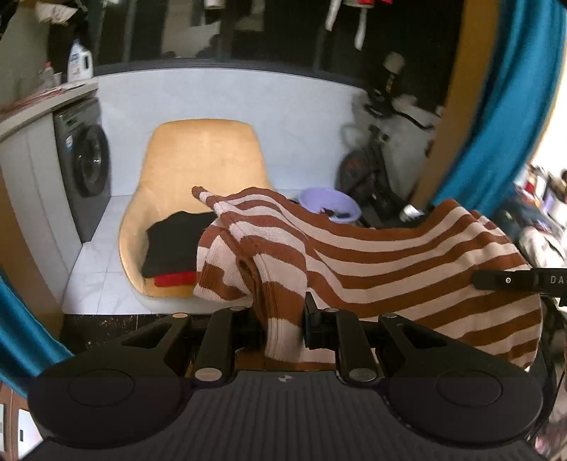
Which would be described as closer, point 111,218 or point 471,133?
point 471,133

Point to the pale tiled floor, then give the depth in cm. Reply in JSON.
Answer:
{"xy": [92, 269], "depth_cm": 114.5}

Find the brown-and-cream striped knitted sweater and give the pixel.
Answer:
(389, 262)

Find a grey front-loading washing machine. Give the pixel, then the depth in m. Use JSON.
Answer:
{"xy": [84, 166], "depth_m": 1.381}

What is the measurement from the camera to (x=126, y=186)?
1913 mm

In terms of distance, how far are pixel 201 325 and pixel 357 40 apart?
221.5cm

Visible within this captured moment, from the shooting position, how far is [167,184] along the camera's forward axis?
0.907 m

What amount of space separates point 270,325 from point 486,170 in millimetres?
953

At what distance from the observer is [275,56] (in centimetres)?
169.2

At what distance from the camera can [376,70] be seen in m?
1.711

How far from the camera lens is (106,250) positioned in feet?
4.190

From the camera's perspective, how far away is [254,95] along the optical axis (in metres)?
1.839

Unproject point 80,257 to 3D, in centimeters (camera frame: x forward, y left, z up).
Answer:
(119.4, 115.8, -12.4)

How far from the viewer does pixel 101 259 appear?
1216 mm

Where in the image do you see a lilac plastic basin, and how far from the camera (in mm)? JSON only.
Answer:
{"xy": [329, 205], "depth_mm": 2079}

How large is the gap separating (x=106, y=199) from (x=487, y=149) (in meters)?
2.230

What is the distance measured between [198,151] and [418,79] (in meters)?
1.792

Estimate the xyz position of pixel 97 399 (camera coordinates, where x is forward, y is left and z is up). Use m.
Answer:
(0.042, 0.044, -0.039)

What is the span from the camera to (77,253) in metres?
1.214

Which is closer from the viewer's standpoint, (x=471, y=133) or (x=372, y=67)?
(x=471, y=133)

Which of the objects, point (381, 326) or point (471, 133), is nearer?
point (381, 326)

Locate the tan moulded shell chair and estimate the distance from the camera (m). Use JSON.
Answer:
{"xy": [205, 166], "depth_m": 0.939}
